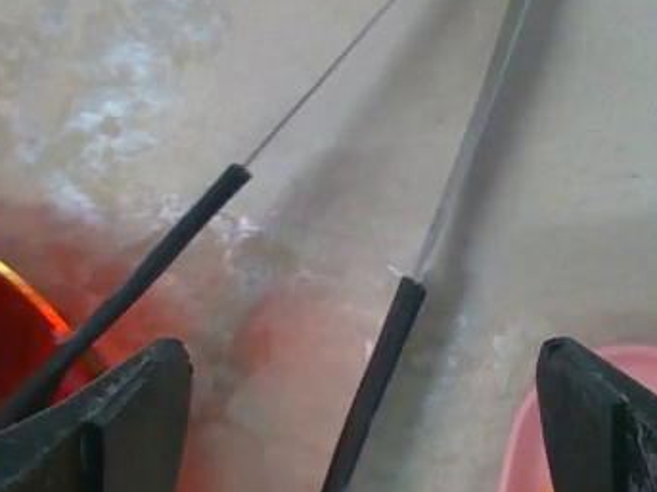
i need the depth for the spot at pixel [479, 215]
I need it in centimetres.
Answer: 24
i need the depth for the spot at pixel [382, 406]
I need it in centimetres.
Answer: 26
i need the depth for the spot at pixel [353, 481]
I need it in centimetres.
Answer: 26
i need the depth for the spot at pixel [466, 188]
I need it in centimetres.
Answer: 24
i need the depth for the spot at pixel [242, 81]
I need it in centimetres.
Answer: 27
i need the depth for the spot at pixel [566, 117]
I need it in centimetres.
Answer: 23
